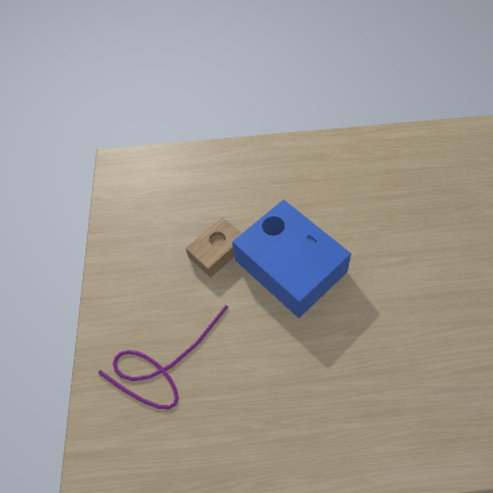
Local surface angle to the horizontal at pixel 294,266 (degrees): 0
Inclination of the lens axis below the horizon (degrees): 59
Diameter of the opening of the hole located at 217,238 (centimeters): 2.1
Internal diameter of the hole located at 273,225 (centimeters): 2.8
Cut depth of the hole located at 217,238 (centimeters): 0.7
